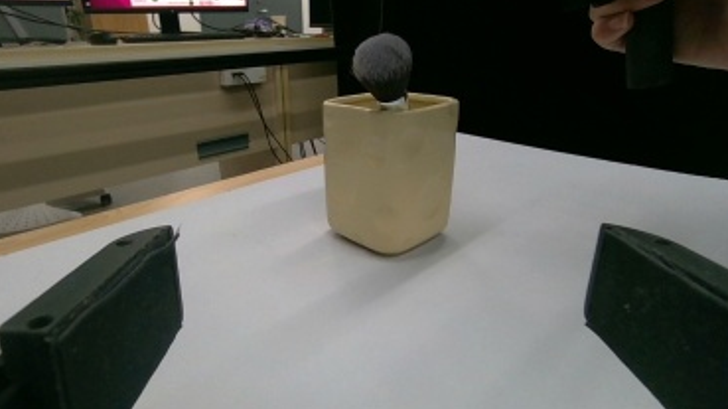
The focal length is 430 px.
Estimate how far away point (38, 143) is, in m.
1.195
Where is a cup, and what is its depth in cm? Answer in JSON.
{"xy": [391, 176], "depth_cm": 29.3}
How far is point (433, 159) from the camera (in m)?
0.306
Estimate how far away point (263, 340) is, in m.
0.242
